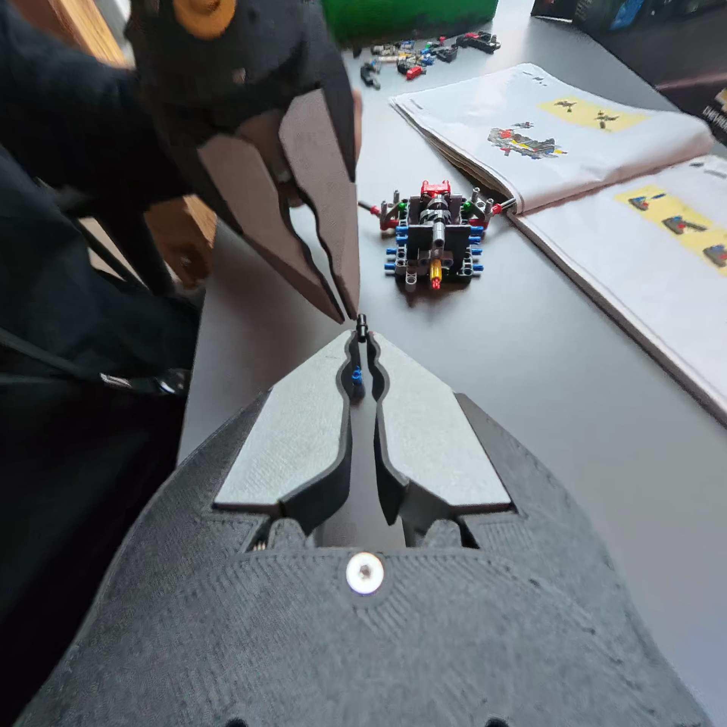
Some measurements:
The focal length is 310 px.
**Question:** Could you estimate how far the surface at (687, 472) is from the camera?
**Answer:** 0.149 metres

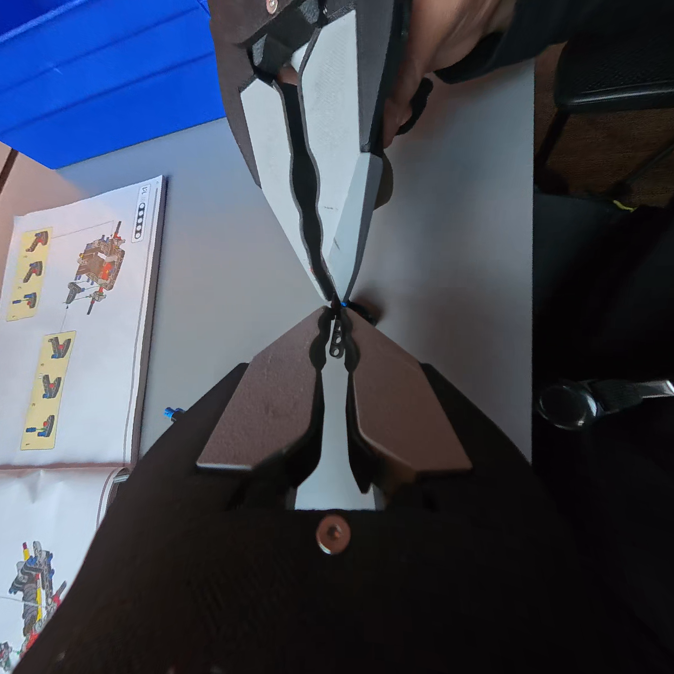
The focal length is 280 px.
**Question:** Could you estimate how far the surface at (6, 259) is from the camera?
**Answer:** 0.315 metres

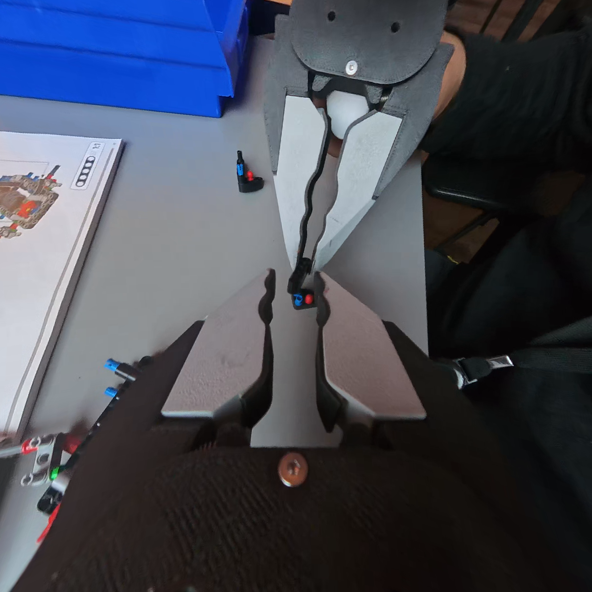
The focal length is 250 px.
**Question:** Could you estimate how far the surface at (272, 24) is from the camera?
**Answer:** 0.372 metres

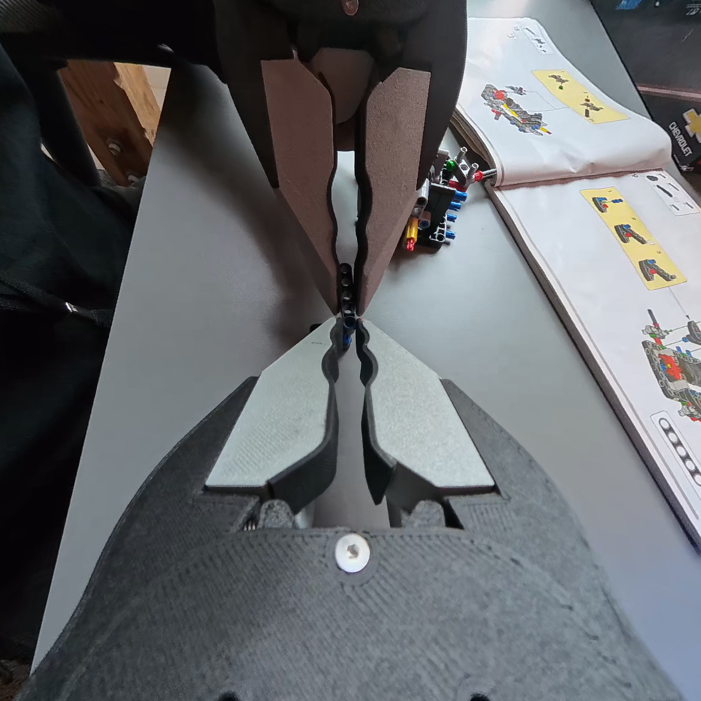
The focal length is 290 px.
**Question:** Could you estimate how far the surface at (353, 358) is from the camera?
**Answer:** 0.174 metres

